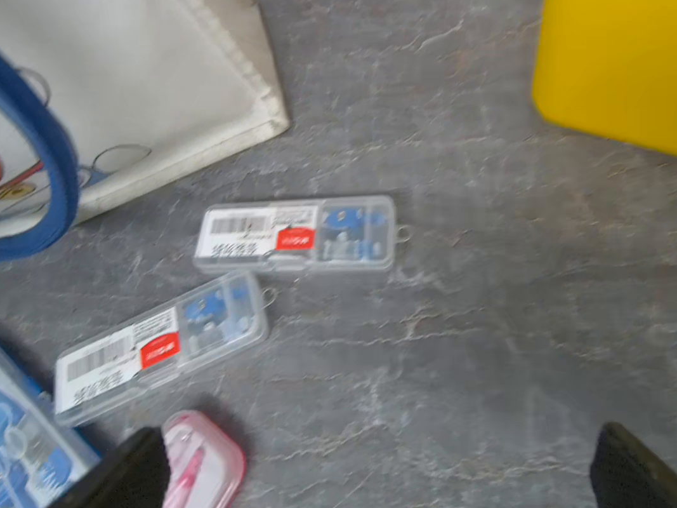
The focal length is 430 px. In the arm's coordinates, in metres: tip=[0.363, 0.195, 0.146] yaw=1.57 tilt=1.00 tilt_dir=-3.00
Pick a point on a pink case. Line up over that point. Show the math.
Pink case: pixel (204, 456)
Spot straight below the gripper: (433, 469)
Error right in the image ≈ -0.115 m
Error up in the image ≈ 0.005 m
Image right, in the arm's axes = (cos(yaw), sin(yaw)) = (cos(1.57), sin(1.57)) = (0.001, 1.000)
Image up, in the arm's axes = (-sin(yaw), cos(yaw)) = (-1.000, 0.001)
Move = error right · image right + error up · image up = -0.115 · (0.001, 1.000) + 0.005 · (-1.000, 0.001) = (-0.005, -0.115) m
New position = tip + move = (0.363, 0.195) + (-0.005, -0.115) = (0.358, 0.080) m
Distance to move = √((-0.005)² + (-0.115)²) = 0.115 m
Lined up before moving (within 0.02 m)? 0.115 ≥ 0.02, so no
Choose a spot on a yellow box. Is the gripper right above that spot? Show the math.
Yellow box: pixel (669, 68)
Spot straight below the gripper: (433, 469)
Error right in the image ≈ 0.124 m
Error up in the image ≈ 0.148 m
Image right, in the arm's axes = (cos(yaw), sin(yaw)) = (cos(1.57), sin(1.57)) = (0.001, 1.000)
Image up, in the arm's axes = (-sin(yaw), cos(yaw)) = (-1.000, 0.001)
Move = error right · image right + error up · image up = 0.124 · (0.001, 1.000) + 0.148 · (-1.000, 0.001) = (-0.148, 0.124) m
New position = tip + move = (0.363, 0.195) + (-0.148, 0.124) = (0.215, 0.319) m
Distance to move = √((-0.148)² + 0.124²) = 0.193 m
Lined up (within 0.02 m)? 0.193 ≥ 0.02, so no
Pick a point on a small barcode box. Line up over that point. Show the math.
Small barcode box: pixel (293, 234)
Spot straight below the gripper: (433, 469)
Error right in the image ≈ -0.074 m
Error up in the image ≈ 0.116 m
Image right, in the arm's axes = (cos(yaw), sin(yaw)) = (cos(1.57), sin(1.57)) = (0.001, 1.000)
Image up, in the arm's axes = (-sin(yaw), cos(yaw)) = (-1.000, 0.001)
Move = error right · image right + error up · image up = -0.074 · (0.001, 1.000) + 0.116 · (-1.000, 0.001) = (-0.116, -0.074) m
New position = tip + move = (0.363, 0.195) + (-0.116, -0.074) = (0.247, 0.121) m
Distance to move = √((-0.116)² + (-0.074)²) = 0.138 m
Lined up before moving (within 0.02 m)? 0.138 ≥ 0.02, so no
